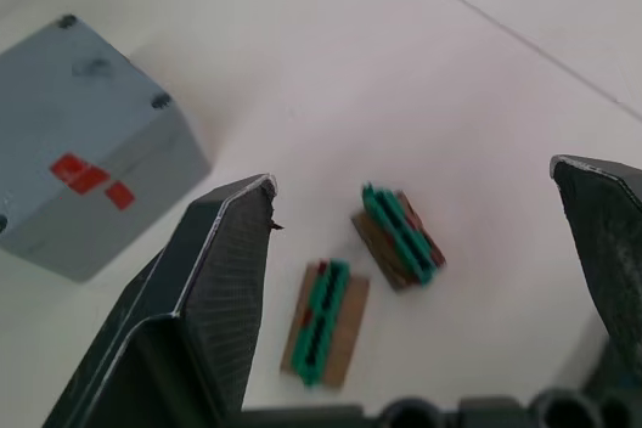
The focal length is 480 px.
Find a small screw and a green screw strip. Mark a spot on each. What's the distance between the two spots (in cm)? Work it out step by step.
Small screw: pixel (68, 20), depth ≈ 18.6 cm
Green screw strip: pixel (311, 352), depth ≈ 17.3 cm
Offset across the image ≈ 15.9 cm
Depth offset = 18.6 - 17.3 = 1.3 cm
Total distance = √(offset across the image² + depth offset²) = √(15.9² + 1.3²) = 16.0 cm
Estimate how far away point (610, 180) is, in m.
0.077
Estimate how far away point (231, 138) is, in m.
0.223
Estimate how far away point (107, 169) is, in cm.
16.4
